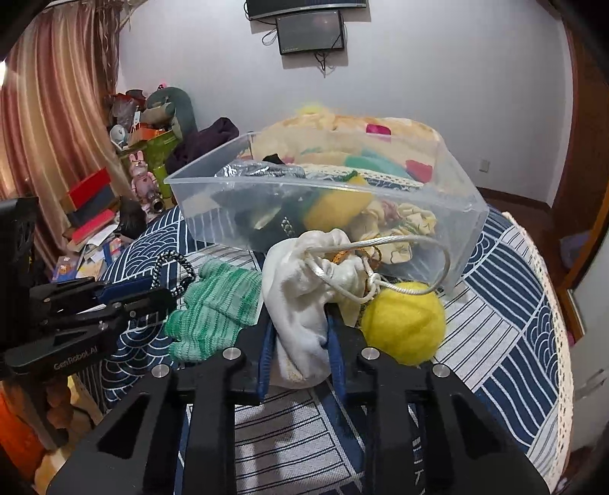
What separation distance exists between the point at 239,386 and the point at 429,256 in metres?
0.14

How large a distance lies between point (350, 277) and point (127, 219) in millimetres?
761

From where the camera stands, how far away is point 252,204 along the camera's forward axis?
16.8 cm

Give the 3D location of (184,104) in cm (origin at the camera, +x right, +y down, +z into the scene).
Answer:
(-82.9, -107.9, 132.3)

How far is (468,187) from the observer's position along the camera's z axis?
126mm

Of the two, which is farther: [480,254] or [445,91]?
[445,91]

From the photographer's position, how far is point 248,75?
4.022 ft

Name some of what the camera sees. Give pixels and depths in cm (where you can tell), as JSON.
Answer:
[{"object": "clear bin", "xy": [453, 224]}, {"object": "soft white pouch", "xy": [304, 290], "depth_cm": 10.5}]

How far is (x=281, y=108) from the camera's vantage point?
1371 millimetres

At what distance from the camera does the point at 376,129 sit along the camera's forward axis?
26.06 inches

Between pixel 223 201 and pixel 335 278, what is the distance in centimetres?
11.4

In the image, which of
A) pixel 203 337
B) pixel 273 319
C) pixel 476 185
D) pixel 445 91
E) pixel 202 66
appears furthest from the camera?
pixel 476 185

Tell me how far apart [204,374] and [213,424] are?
0.02m

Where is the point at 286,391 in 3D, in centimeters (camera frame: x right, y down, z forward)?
(-0.7, 7.7, 11.5)

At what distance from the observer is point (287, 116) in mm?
1404

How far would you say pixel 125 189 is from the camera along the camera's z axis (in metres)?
1.40

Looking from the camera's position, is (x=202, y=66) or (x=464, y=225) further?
(x=202, y=66)

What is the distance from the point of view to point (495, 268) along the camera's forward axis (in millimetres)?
157
